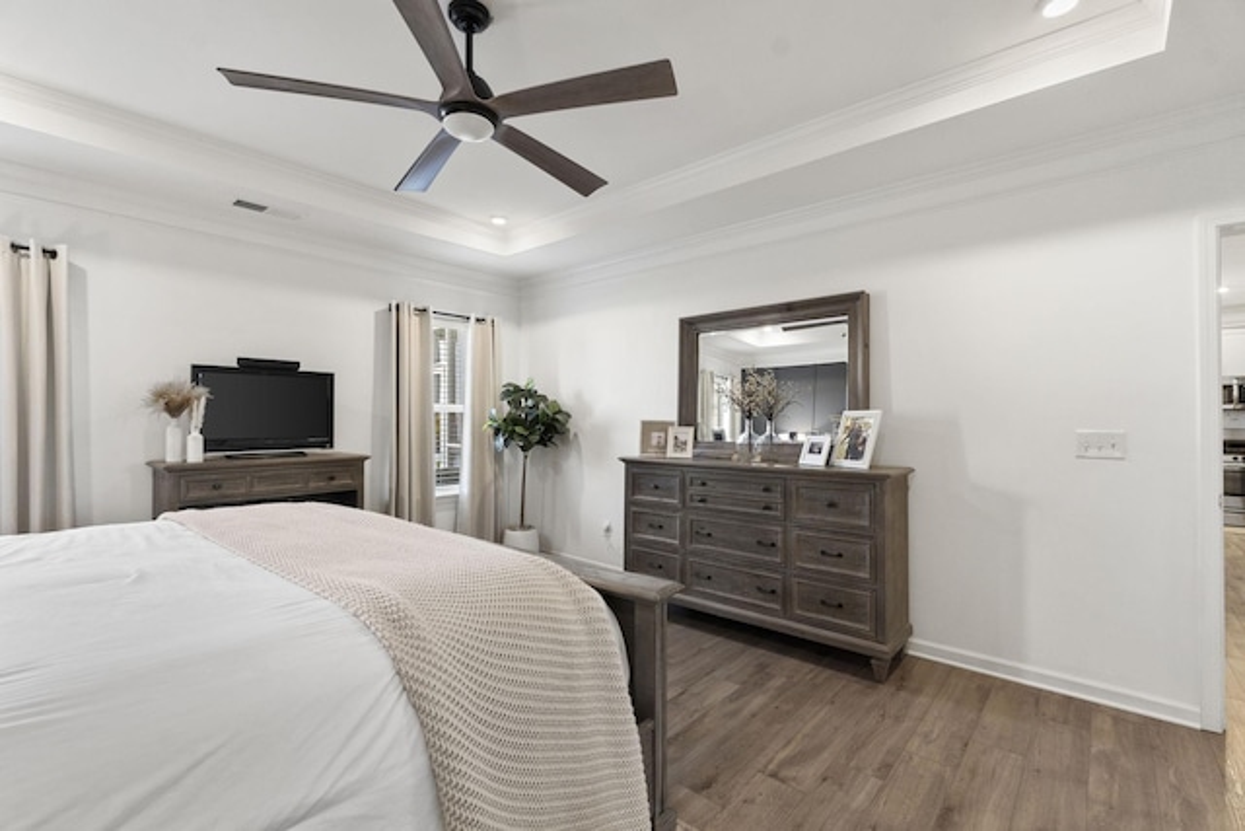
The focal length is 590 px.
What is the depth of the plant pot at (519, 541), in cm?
487.1
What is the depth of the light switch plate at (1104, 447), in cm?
264.3
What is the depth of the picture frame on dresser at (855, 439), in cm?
312.4
